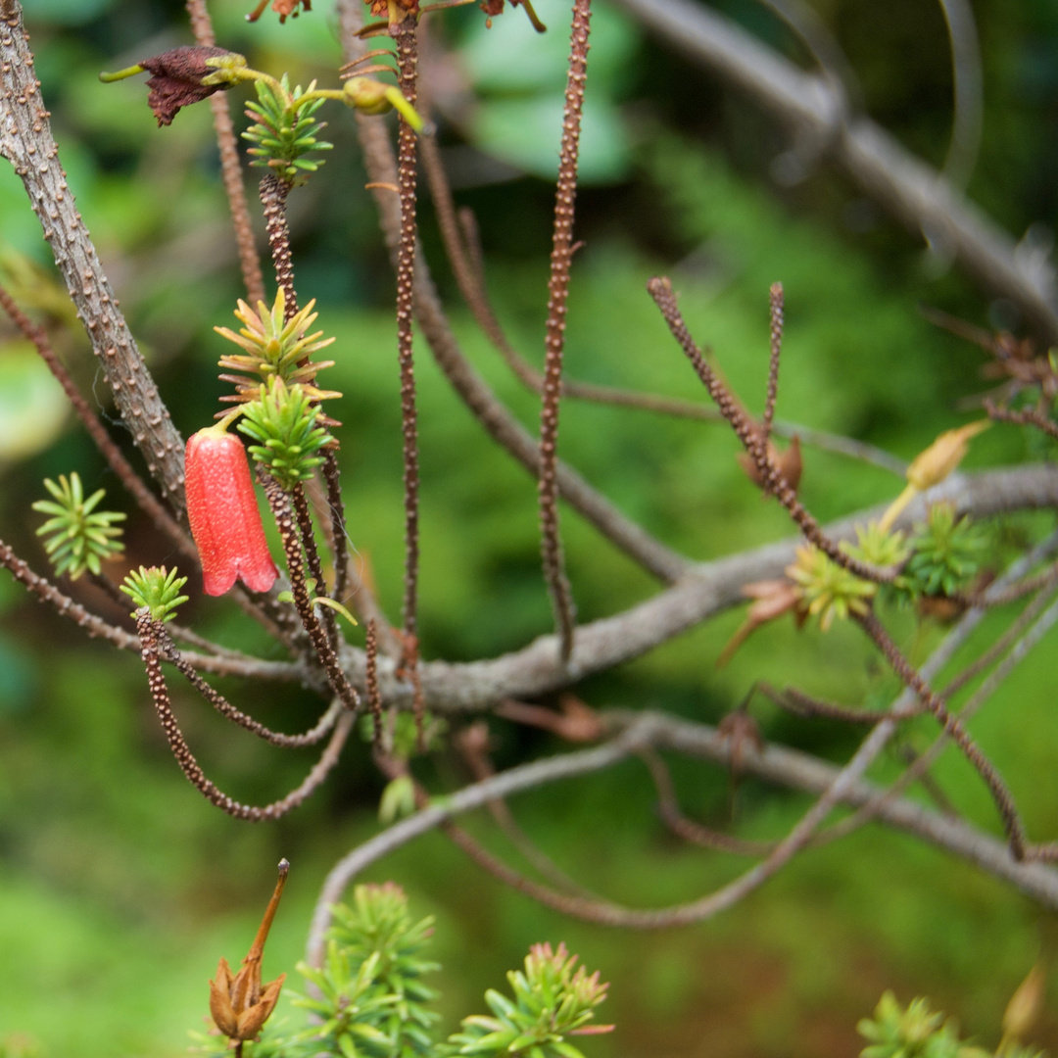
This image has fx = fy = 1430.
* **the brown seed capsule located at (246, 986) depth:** 20.3 centimetres
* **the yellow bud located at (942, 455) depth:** 24.7 centimetres
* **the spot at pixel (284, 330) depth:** 18.0 centimetres
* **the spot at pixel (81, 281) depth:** 19.9 centimetres
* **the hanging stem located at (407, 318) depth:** 20.0 centimetres
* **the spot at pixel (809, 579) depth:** 25.5 centimetres
